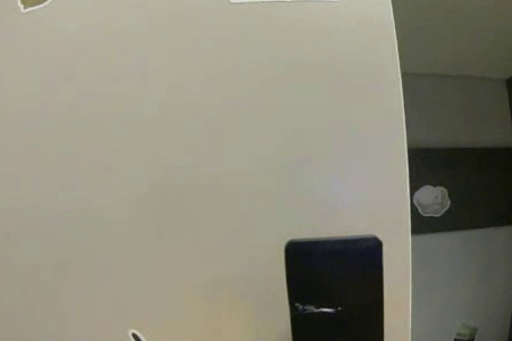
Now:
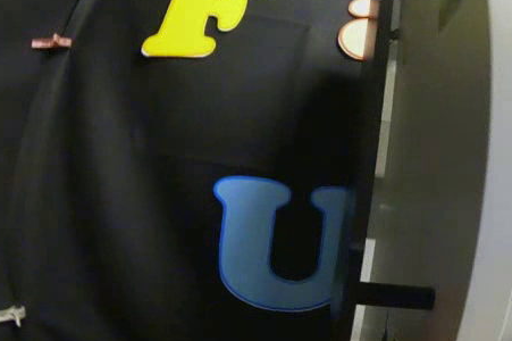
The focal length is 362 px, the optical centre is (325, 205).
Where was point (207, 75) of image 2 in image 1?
hidden
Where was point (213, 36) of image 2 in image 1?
hidden
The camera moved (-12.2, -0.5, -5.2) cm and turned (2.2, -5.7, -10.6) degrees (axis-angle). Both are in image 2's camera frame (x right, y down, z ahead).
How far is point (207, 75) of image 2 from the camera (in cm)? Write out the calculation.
In image 1: hidden, so can't triangulate
Estimated depth ≈ 46.6 cm
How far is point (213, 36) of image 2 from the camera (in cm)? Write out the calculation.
In image 1: hidden, so can't triangulate
Estimated depth ≈ 46.7 cm
